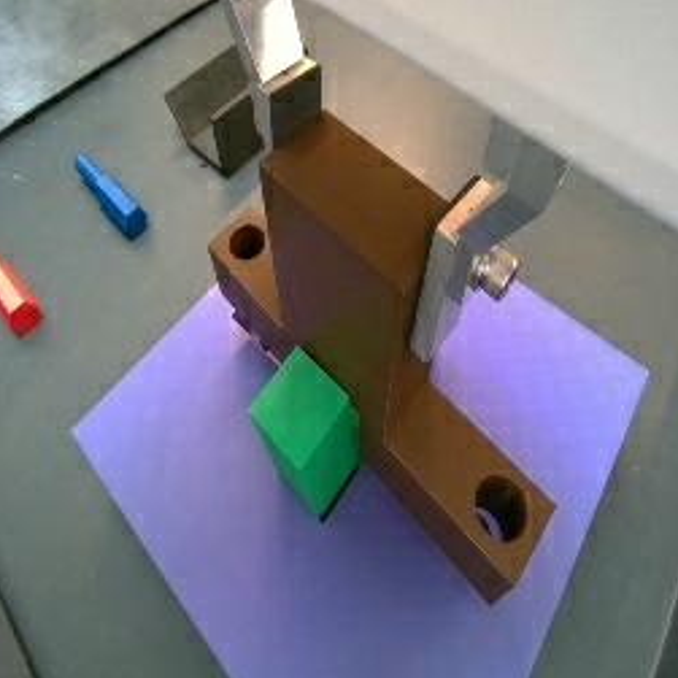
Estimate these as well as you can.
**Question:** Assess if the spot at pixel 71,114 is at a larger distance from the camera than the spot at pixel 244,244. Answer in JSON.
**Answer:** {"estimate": true}

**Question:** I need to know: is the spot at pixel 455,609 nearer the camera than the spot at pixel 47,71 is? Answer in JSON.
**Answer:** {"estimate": true}

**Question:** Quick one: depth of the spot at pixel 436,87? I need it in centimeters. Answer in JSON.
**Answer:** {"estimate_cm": 46.2}

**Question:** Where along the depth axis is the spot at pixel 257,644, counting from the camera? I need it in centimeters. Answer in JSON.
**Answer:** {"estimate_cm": 18.1}

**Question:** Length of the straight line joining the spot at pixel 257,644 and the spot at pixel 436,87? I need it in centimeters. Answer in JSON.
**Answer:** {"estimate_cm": 43.8}

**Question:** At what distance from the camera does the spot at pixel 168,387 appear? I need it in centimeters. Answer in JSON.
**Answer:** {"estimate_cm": 23.8}

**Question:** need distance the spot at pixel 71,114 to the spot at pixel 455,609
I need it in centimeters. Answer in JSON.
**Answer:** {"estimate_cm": 52.1}

